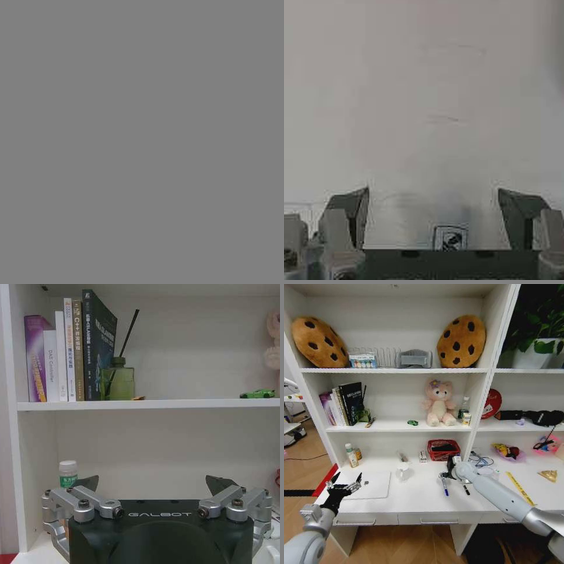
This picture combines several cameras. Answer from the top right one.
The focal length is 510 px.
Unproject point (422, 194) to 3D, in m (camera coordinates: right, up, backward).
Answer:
(0.000, -0.026, -0.251)

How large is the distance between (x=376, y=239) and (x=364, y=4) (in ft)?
0.474

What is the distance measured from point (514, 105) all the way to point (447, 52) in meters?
0.050

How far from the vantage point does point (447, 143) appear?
0.261 metres

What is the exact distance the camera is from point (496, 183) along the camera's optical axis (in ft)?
0.818

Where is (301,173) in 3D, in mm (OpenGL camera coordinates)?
(-63, -17, -263)

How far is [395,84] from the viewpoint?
279 millimetres

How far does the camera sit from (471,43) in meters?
0.285

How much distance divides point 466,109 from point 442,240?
0.075 m

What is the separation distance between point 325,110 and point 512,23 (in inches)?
4.60

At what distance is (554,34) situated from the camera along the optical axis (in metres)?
0.282

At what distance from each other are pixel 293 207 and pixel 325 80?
0.243ft

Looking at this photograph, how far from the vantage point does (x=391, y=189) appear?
25.4 cm

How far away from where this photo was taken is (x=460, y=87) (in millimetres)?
274

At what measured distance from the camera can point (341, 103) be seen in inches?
10.94

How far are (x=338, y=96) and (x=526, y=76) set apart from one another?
10.3 cm

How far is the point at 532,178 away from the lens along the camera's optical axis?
0.814 ft

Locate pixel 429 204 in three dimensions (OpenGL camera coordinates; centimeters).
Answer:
(0.3, -3.1, -24.8)
